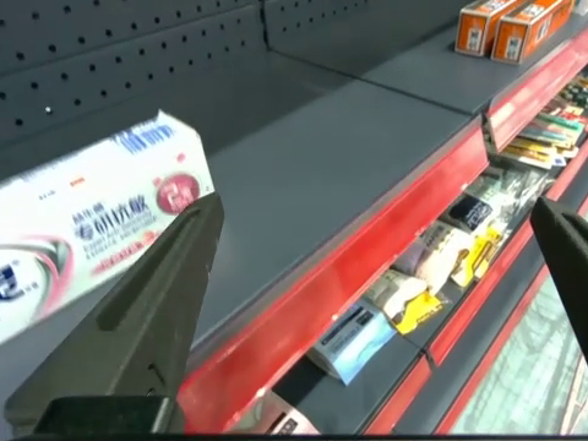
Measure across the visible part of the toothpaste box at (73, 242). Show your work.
Actual size ≈ 7.2 cm
Endpoints: (32, 172), (99, 286)
Apparent size = √((99 - 32)² + (286 - 172)²) = 132 px
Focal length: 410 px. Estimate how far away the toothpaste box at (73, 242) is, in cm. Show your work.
Depth = focal length · actual size / apparent size = 410 · 7.2 / 132 = 22.4 cm
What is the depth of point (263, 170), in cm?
32.1
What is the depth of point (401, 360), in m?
0.65
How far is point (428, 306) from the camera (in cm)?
71.2
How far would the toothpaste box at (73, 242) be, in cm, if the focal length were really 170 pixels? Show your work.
Depth = focal length · actual size / apparent size = 170 · 7.2 / 132 = 9.3 cm
